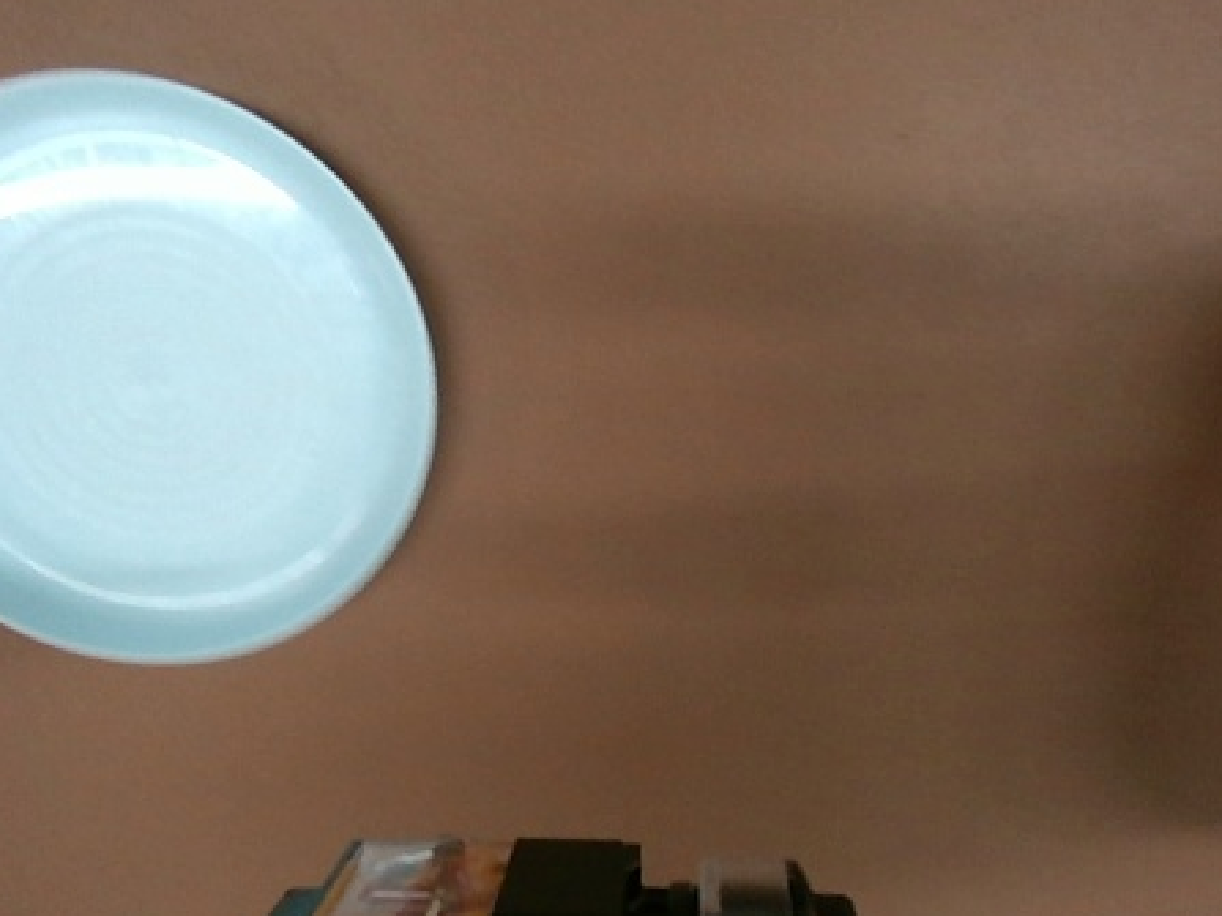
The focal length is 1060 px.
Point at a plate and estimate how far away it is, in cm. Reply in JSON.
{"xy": [121, 340], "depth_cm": 34.1}
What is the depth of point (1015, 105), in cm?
36.1
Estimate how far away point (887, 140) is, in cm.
35.9
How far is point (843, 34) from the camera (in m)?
0.35
